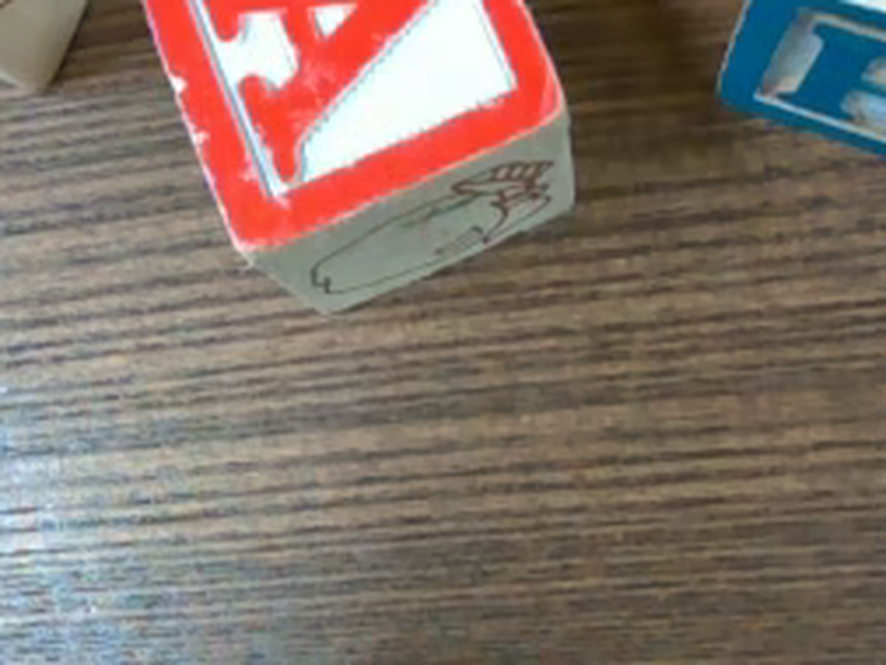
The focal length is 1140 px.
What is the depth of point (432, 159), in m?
0.10
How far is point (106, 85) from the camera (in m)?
0.13
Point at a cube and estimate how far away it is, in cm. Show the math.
Pixel: (337, 15)
Edges: (193, 142), (518, 2)
Apparent size = √((518 − 193)² + (142 − 2)²) = 354 px
Physical size ≈ 3.0 cm
Distance from the camera = focal length × physical size ÷ apparent size = 1140 × 3.0 ÷ 354 = 9.7 cm
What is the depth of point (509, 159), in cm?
9.7
